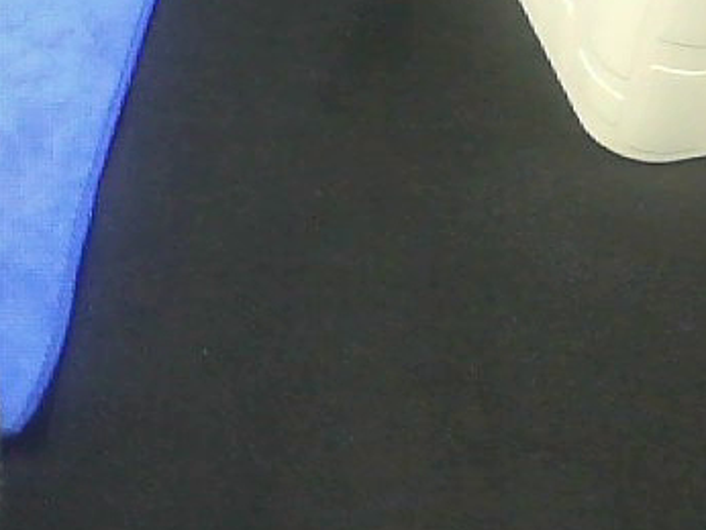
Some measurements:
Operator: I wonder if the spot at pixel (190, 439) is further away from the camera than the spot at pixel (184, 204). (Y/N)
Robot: N
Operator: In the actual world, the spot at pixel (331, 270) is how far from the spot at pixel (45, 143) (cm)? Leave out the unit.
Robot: 14.7
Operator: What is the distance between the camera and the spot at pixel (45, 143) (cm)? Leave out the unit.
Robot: 45.8
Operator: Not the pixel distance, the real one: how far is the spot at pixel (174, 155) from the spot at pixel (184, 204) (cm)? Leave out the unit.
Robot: 2.8
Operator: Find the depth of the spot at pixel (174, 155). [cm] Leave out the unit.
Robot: 45.3
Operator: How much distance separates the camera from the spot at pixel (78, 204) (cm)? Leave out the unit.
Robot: 43.8
